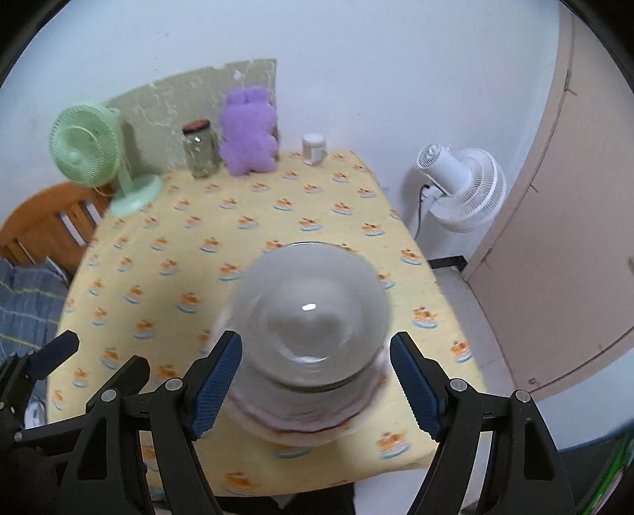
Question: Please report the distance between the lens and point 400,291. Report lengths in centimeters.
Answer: Approximately 35 centimeters.

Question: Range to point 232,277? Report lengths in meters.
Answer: Estimated at 0.35 meters.

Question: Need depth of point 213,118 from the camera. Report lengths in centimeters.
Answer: Maybe 49 centimeters.

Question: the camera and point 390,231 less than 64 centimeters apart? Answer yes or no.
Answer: Yes.

